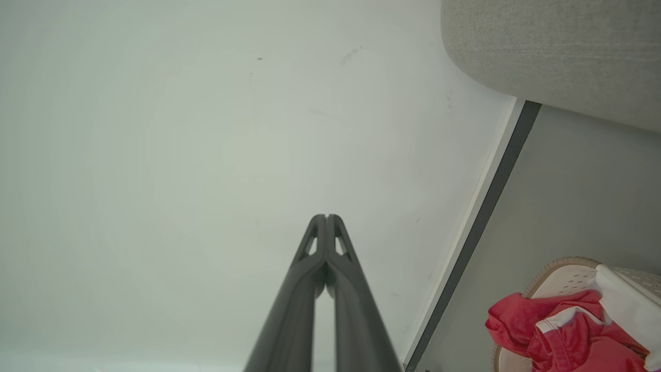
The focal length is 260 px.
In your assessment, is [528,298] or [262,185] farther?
[262,185]

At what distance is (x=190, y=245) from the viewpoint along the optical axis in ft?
2.163

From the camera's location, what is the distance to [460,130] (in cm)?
55.7

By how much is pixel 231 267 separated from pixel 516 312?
65.5 cm

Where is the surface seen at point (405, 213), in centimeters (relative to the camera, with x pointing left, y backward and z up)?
(-20.2, -65.5, -2.0)

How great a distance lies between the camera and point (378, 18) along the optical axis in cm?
44.6

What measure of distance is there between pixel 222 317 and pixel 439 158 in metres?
0.792

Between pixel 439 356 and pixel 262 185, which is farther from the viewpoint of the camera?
pixel 439 356

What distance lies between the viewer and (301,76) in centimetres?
48.4

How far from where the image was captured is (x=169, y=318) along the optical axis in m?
0.786

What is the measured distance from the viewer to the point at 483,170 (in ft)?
1.999

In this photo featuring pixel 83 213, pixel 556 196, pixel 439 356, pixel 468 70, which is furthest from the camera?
pixel 439 356

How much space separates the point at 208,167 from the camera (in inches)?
22.04

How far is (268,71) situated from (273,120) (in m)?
0.090

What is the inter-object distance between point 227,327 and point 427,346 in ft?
2.376

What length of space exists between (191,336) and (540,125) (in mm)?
1160

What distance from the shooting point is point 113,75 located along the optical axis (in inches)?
18.05

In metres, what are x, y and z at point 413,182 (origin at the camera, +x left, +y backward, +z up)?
(-0.208, -0.611, 0.058)

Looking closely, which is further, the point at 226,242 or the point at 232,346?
the point at 232,346

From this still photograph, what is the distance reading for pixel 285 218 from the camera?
637mm

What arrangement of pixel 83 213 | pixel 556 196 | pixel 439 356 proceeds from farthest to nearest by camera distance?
pixel 439 356, pixel 83 213, pixel 556 196

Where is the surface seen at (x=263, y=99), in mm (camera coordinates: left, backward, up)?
(129, -500, 212)

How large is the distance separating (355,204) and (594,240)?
18.18 inches
